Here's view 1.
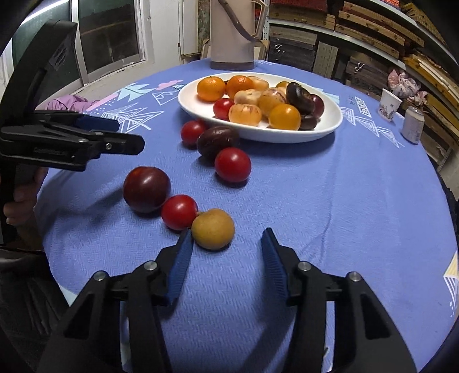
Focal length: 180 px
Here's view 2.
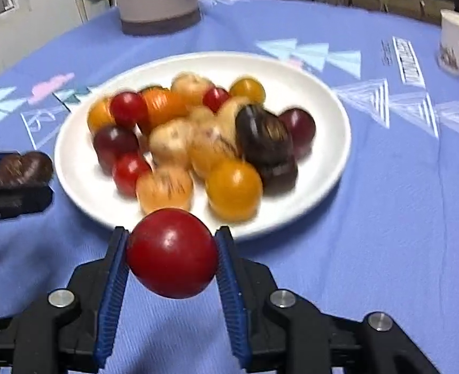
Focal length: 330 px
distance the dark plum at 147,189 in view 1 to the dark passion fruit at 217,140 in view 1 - 7.5 cm
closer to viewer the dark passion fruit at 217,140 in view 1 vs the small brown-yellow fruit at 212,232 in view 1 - the small brown-yellow fruit
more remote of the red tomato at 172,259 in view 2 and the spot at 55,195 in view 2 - the spot at 55,195 in view 2
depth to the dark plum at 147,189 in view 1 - 12.2 cm
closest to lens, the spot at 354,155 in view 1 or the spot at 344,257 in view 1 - the spot at 344,257 in view 1
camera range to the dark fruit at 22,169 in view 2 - 16.2 cm
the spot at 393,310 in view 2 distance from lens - 18.5 cm
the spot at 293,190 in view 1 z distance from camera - 15.9 cm
